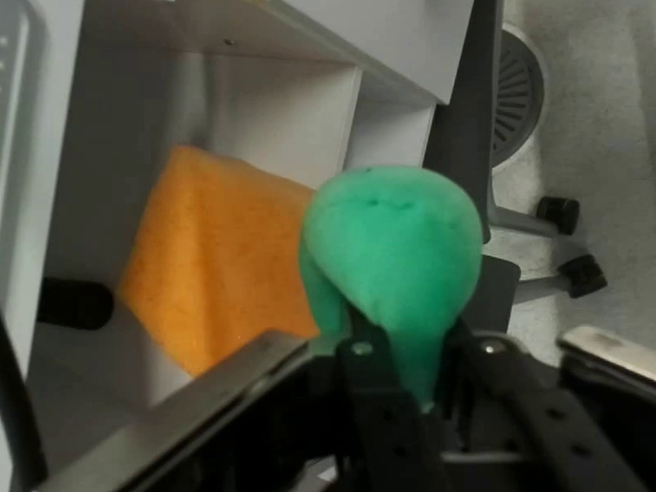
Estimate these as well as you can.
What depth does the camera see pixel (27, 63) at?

15 centimetres

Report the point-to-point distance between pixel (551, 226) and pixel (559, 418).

77 centimetres

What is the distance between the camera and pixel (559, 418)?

10 centimetres

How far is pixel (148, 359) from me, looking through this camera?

39 centimetres

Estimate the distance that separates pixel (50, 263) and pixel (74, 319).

7 centimetres

